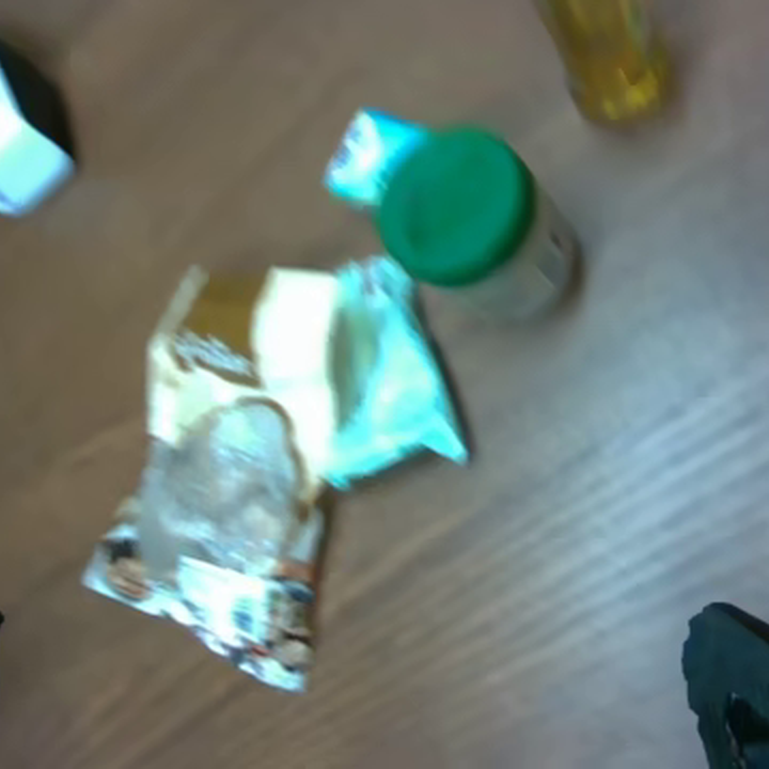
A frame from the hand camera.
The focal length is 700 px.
<question>Say the move that gets the fingers lined up with the jar at pixel x=475, y=231.</question>
<answer>4.6 centimetres to the right; 1.1 centimetres up</answer>
<question>What's the remaining forward stroke to the jar at pixel x=475, y=231?</question>
<answer>20.5 centimetres</answer>
